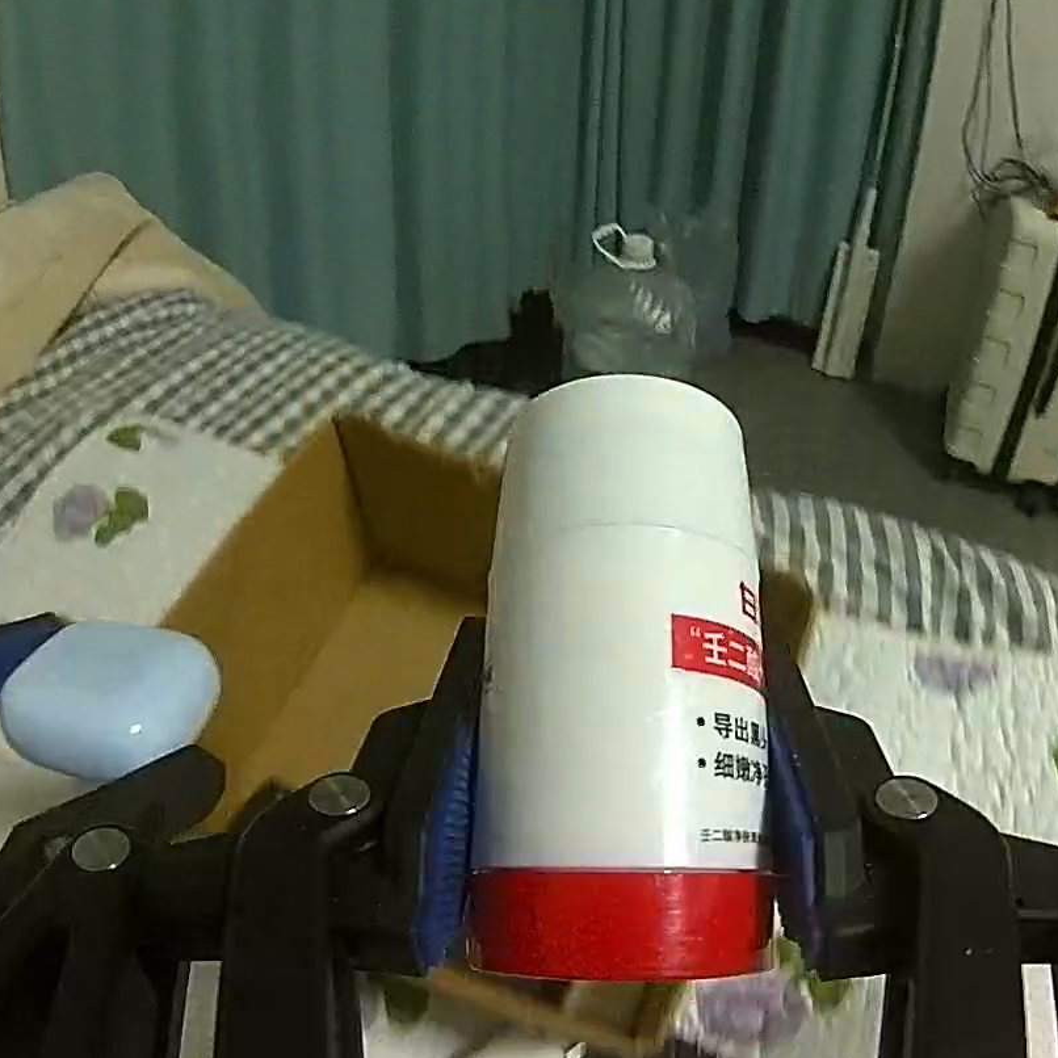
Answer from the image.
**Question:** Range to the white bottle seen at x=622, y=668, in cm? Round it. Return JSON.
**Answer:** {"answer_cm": 9}

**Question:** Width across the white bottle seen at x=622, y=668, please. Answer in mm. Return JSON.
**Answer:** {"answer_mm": 33}

